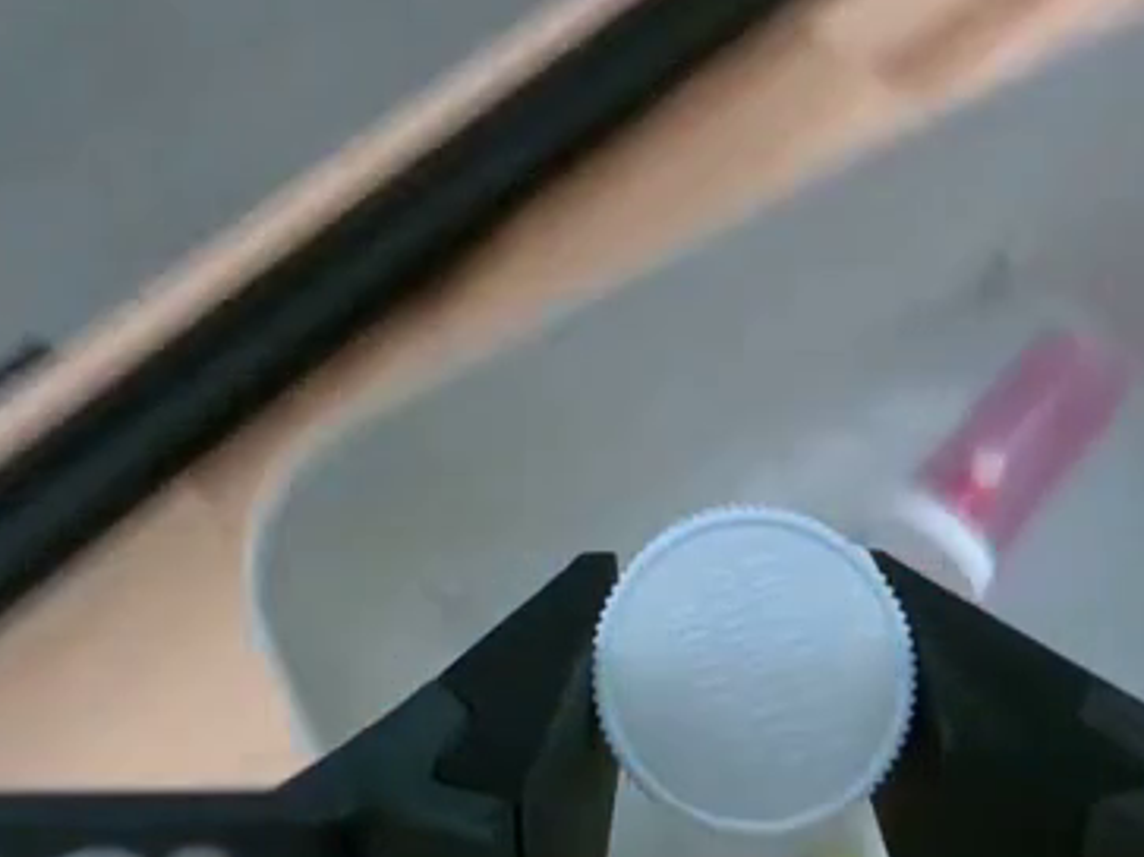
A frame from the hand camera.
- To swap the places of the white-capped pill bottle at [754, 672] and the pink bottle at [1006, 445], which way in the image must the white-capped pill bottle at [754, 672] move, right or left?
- Right
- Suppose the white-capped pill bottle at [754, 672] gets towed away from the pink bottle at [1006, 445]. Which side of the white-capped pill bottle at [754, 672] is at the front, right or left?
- Left
